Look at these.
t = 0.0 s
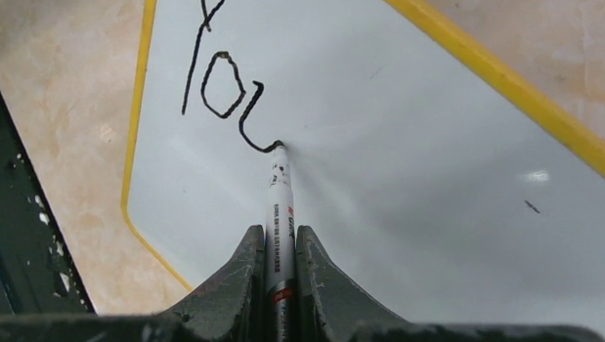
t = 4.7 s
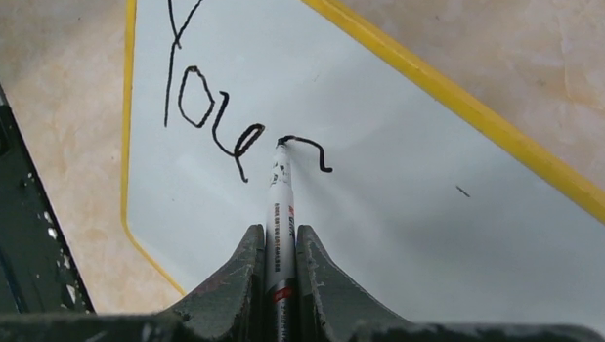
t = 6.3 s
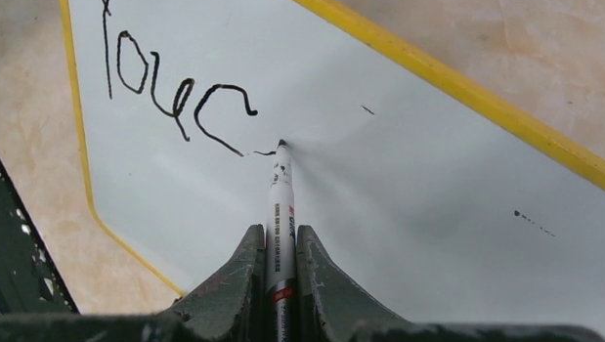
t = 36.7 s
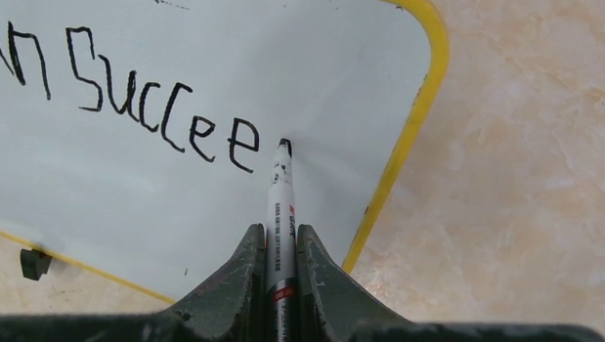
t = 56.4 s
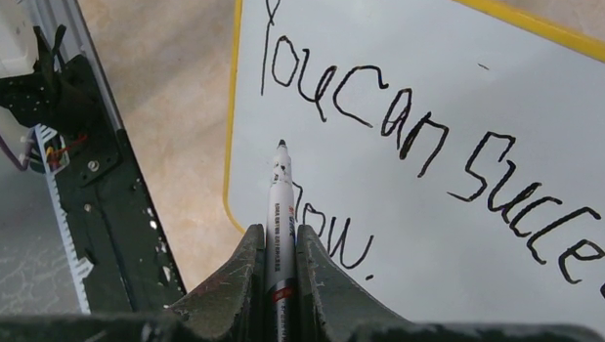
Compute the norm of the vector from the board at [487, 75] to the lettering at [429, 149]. That's roughly 5.2 centimetres.
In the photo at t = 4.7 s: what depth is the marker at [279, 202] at The depth is 15.0 centimetres.
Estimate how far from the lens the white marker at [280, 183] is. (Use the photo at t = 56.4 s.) Its depth is about 16.0 centimetres.
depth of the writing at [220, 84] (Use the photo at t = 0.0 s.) Looks like 19.1 centimetres.
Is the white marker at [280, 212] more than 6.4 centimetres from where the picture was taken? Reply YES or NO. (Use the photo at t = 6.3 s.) YES
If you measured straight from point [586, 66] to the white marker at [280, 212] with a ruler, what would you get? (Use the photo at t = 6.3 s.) The distance is about 33.0 centimetres.
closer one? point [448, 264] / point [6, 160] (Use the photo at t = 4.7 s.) The nearer one is point [448, 264].
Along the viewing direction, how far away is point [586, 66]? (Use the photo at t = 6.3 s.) 34.5 centimetres, roughly.
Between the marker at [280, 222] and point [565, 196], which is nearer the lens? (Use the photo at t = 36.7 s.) Pretty sure it's the marker at [280, 222].
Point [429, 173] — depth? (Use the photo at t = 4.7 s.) 15.8 centimetres.
